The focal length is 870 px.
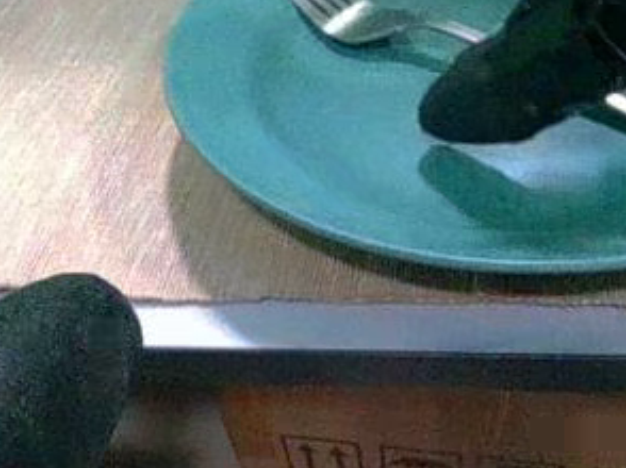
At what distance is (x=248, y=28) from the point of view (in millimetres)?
298

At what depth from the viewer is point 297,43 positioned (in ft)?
0.996

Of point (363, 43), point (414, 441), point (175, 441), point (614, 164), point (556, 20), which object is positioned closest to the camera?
point (556, 20)

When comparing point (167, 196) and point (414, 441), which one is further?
point (414, 441)

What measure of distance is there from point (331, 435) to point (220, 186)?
26.5 centimetres

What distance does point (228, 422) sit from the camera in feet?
1.692

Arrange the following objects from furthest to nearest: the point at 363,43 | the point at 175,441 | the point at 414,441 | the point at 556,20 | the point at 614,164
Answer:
the point at 175,441 → the point at 414,441 → the point at 363,43 → the point at 614,164 → the point at 556,20

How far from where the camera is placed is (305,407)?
0.483 meters

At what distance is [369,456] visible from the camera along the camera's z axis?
19.77 inches

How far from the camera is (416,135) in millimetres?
268

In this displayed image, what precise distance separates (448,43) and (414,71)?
1.8cm

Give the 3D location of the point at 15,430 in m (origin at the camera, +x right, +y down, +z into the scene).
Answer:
(-0.024, 0.016, 0.070)

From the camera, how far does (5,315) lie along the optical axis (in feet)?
0.276

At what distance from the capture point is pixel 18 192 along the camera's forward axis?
285mm

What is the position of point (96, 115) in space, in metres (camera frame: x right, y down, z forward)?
(-0.076, -0.042, 0.309)

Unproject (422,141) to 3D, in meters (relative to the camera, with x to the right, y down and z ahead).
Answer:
(0.034, -0.028, 0.266)

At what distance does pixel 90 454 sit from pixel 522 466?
42.1cm

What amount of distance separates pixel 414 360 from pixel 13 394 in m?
0.153

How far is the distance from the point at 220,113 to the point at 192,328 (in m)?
0.067

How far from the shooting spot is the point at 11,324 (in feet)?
0.270

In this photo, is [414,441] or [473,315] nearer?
[473,315]

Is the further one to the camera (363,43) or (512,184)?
(363,43)

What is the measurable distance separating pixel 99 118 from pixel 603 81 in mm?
176
